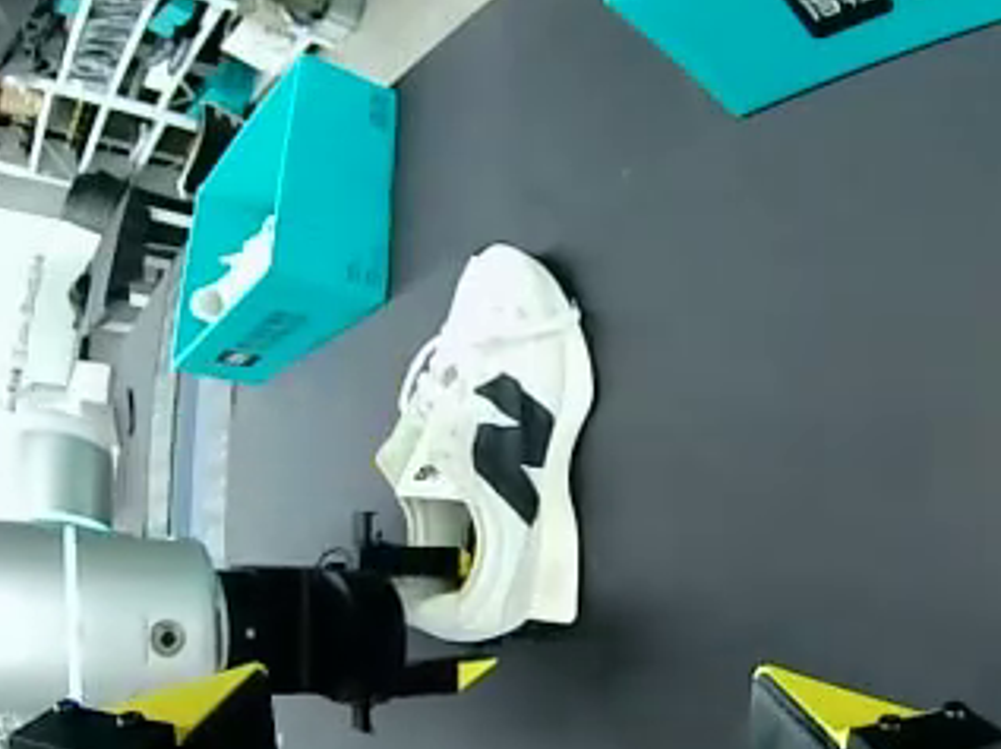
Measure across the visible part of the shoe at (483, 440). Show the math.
Actual size ≈ 28.2 cm
Endpoints: (470, 638), (497, 244)
Size in pixels = sqrt((497 - 470)^2 + (638 - 244)^2) = 395 px
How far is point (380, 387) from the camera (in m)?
0.673
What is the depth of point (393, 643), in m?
0.315
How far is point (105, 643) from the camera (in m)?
0.247
